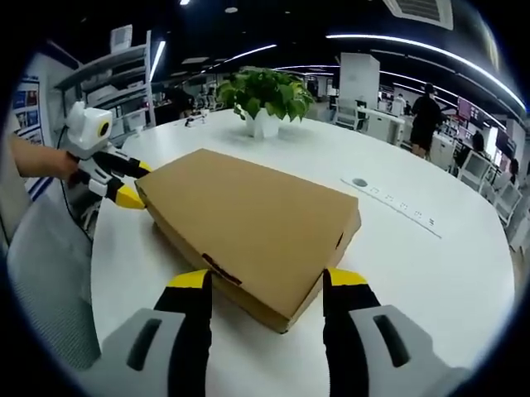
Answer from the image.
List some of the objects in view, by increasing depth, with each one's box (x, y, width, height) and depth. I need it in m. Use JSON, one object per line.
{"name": "green potted plant", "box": [218, 69, 96, 69], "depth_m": 0.553}
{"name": "white chair", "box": [334, 98, 24, 32], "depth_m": 2.716}

